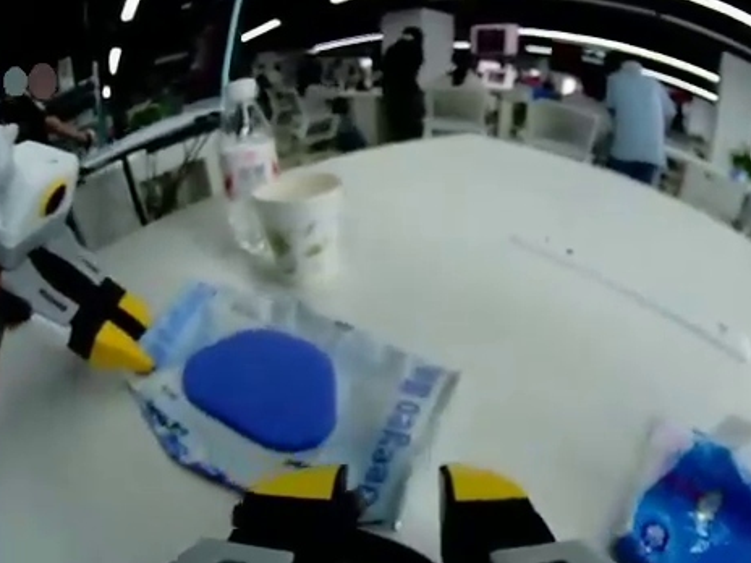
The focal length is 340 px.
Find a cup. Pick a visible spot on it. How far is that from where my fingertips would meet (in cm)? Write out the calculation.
Where the fingertips would meet: pixel (413, 453), depth ≈ 12.8 cm
Cup: pixel (300, 204), depth ≈ 23.0 cm
Forward = object depth - fingertip depth = 23.0 - 12.8 = 10.2 cm
Right of the fingertips ≈ -7.1 cm
Down from the fingertips ≈ -13.3 cm
Distance = sqrt(forward^2 + right^2 + down^2) = sqrt(10.2^2 + (-7.1)^2 + (-13.3)^2) = 18.2 cm
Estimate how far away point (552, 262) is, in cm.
31.0
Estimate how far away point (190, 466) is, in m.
0.15
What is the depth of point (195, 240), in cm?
37.5
